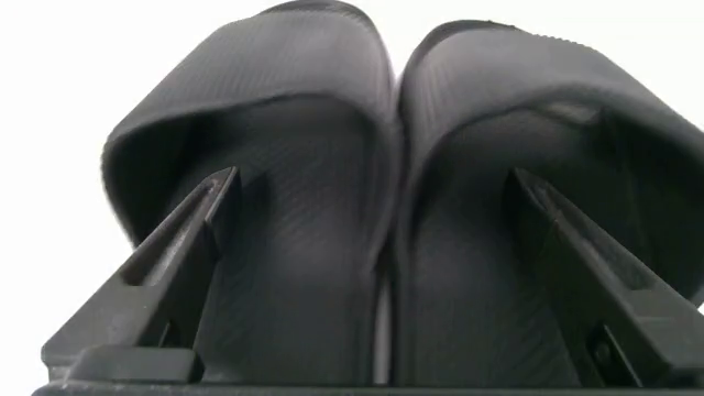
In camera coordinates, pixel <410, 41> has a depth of 21.8 cm.
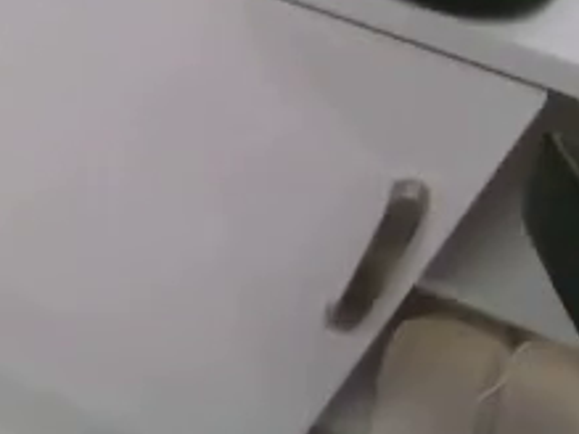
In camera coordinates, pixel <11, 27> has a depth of 28.7 cm.
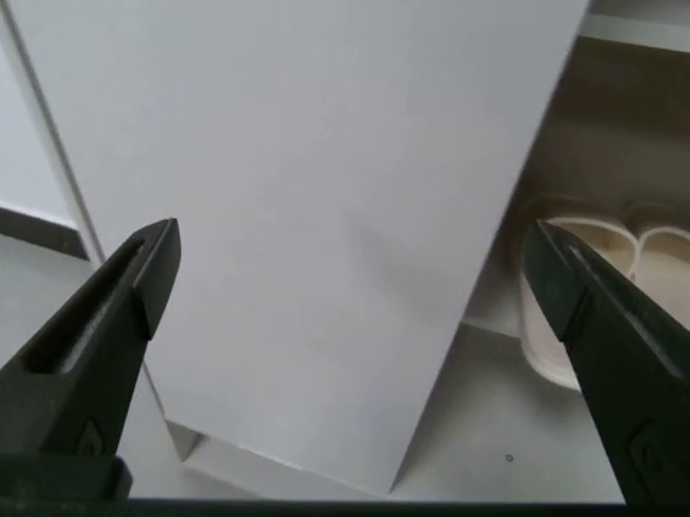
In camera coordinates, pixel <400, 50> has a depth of 20.2 cm.
